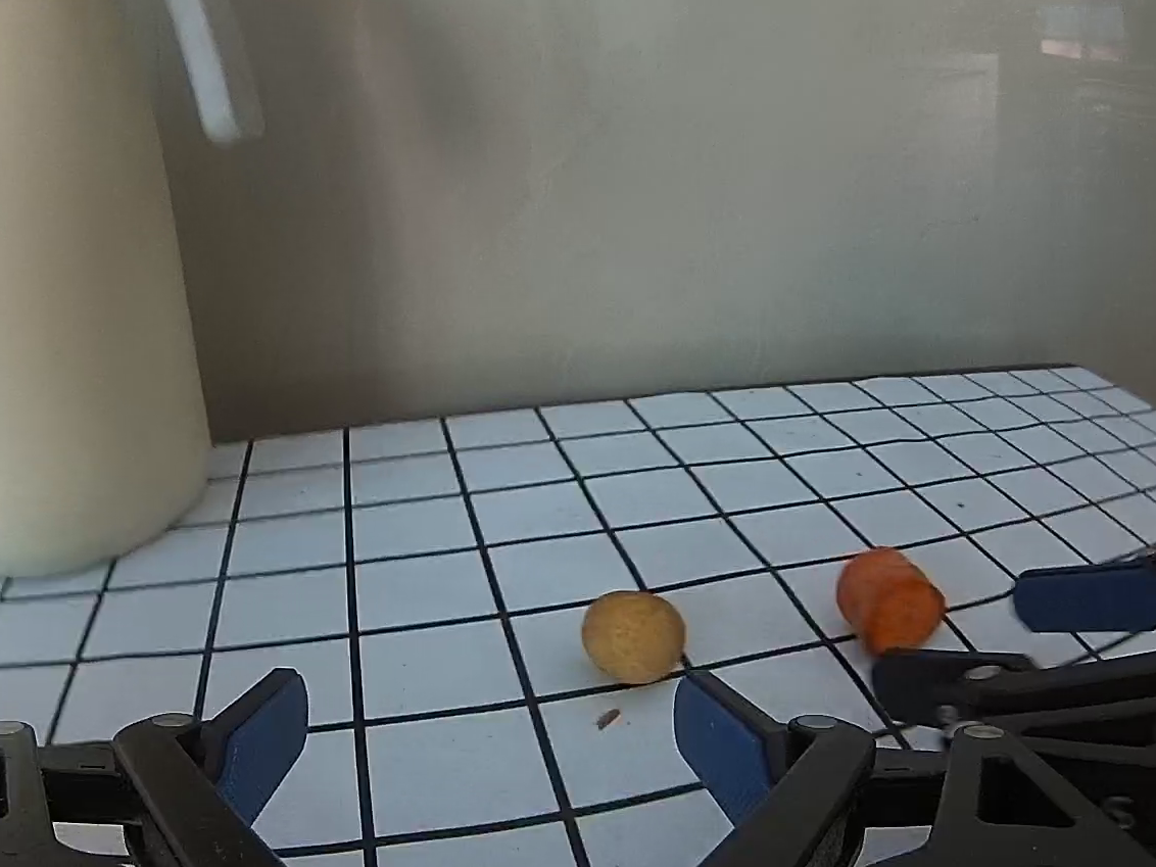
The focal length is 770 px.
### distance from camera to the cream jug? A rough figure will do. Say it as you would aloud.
twenty-one centimetres

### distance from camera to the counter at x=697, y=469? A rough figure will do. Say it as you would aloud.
thirty-two centimetres

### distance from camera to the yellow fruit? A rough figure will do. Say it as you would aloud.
nineteen centimetres

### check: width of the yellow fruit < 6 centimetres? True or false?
true

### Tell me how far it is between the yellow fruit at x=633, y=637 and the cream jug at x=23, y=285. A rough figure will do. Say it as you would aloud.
twenty-two centimetres

